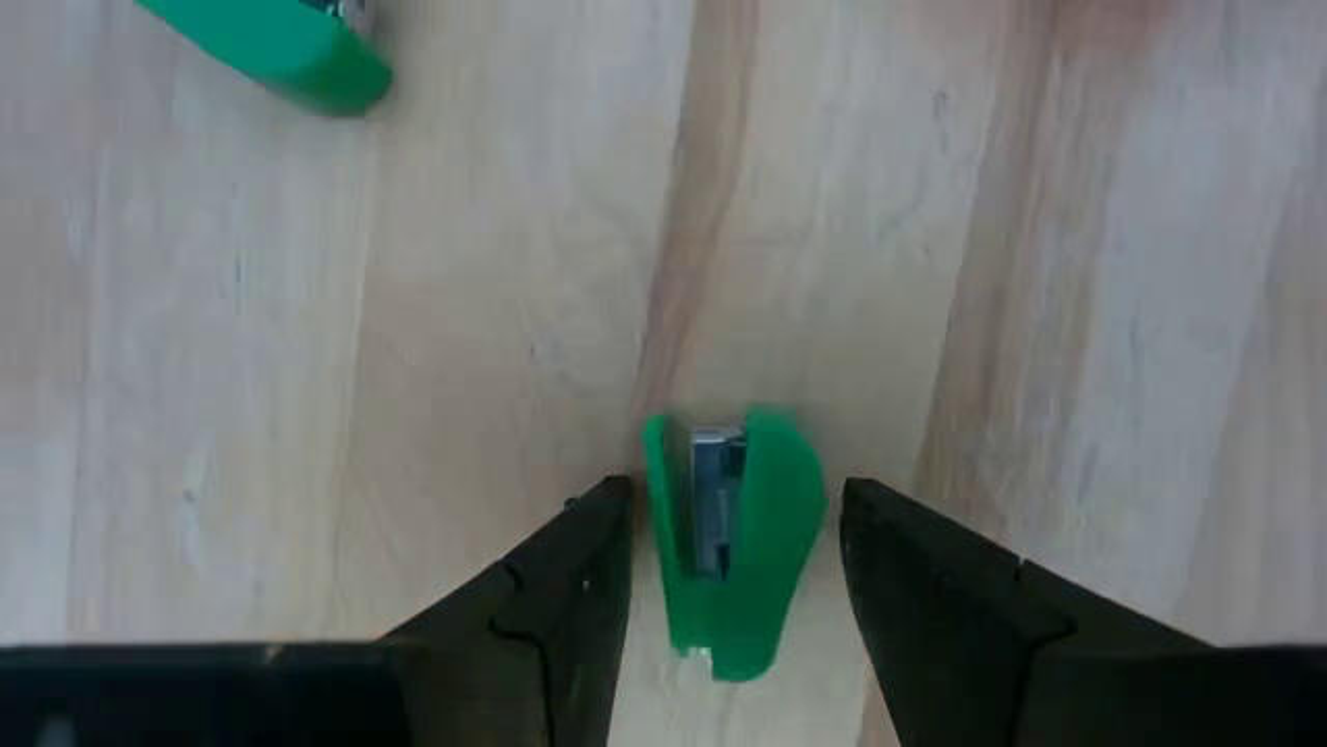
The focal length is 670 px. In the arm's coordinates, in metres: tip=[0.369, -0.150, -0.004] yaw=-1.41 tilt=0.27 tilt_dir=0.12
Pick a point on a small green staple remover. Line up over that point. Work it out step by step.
Small green staple remover: at (726, 544)
Spot straight below the gripper: (730, 498)
Gap right in the image ≈ -0.002 m
Gap up in the image ≈ -0.004 m
Image right, in the arm's axes = (cos(yaw), sin(yaw)) = (cos(-1.41), sin(-1.41)) = (0.160, -0.987)
Image up, in the arm's axes = (-sin(yaw), cos(yaw)) = (0.987, 0.160)
Move = gap right · image right + gap up · image up = -0.002 · (0.160, -0.987) + (-0.004) · (0.987, 0.160) = (-0.004, 0.001) m
Goal = tip + move = (0.369, -0.150) + (-0.004, 0.001) = (0.365, -0.149) m
Distance to move = √((-0.004)² + 0.001²) = 0.004 m
Lined up to begin with (within 0.02 m)? 0.004 < 0.02, so yes
